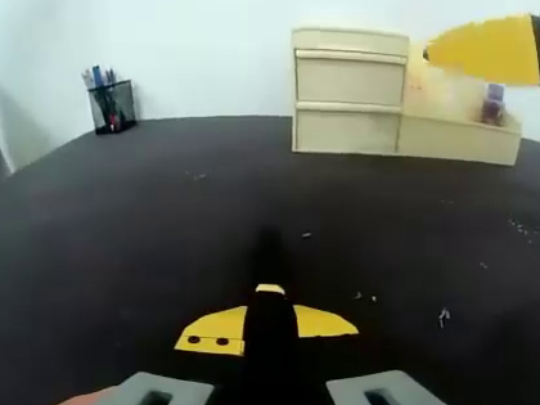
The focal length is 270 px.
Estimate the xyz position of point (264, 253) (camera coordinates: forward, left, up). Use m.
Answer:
(0.166, 0.003, -0.032)

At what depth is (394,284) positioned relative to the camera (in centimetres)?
13.7

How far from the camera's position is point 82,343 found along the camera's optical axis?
9.9 centimetres

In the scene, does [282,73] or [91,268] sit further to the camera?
[282,73]

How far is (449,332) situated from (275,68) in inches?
19.08

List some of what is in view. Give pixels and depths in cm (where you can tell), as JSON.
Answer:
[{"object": "purple cosmetic bottle", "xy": [494, 104]}, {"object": "black table", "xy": [79, 238], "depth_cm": 17.4}, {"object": "mesh pen holder", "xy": [113, 104]}, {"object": "open cream tray", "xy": [458, 129], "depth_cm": 27.7}]

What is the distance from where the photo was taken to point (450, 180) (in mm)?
249

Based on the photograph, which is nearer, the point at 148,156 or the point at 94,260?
the point at 94,260

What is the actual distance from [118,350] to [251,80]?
48.7 centimetres

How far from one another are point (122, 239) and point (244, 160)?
0.167 m

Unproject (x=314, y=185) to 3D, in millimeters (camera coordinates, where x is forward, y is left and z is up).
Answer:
(245, -40, 15)

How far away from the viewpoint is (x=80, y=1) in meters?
0.392

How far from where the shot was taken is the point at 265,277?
148 mm

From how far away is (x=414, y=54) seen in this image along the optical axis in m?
0.340

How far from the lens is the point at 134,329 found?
11.3 cm

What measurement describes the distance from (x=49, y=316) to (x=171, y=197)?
14.9 centimetres

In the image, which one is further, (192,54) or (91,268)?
(192,54)

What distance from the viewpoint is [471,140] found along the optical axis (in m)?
0.281
